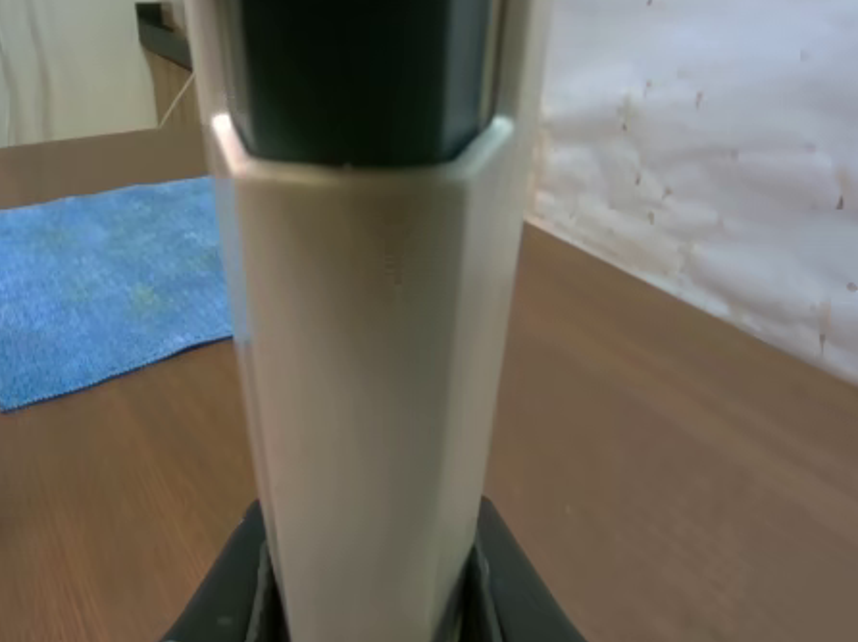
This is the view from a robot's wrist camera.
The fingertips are 18 cm off the tabletop.
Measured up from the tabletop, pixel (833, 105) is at 17 cm.
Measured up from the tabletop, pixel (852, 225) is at 10 cm.
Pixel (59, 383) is 0 cm above the tabletop.
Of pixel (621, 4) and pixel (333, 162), pixel (333, 162) is higher.
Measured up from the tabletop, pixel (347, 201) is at 24 cm.
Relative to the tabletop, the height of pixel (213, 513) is 0 cm.
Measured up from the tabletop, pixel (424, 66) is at 25 cm.
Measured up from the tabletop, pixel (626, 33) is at 18 cm.
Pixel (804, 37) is 20 cm above the tabletop.
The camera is 26 cm above the tabletop.
